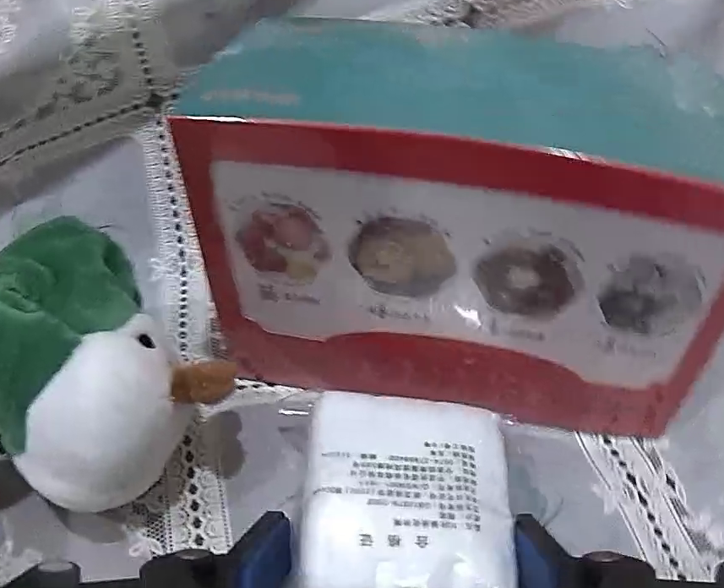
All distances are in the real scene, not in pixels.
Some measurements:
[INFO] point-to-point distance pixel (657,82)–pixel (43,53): 19.9 centimeters
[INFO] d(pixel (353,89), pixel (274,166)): 2.5 centimeters
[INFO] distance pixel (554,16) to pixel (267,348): 15.0 centimeters
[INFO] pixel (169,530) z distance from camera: 15.8 centimeters
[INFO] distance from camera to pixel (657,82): 14.5 centimeters
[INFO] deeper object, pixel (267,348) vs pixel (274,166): pixel (267,348)
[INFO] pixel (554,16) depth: 20.3 centimeters
